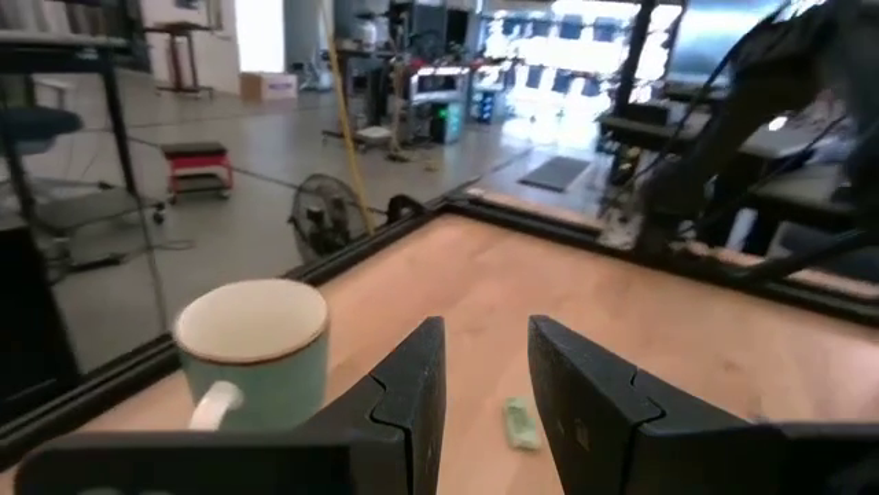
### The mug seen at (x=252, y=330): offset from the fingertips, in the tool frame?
12.7 cm left, 8.2 cm down and 14.1 cm forward

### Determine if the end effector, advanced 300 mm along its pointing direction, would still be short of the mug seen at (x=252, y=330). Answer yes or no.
no

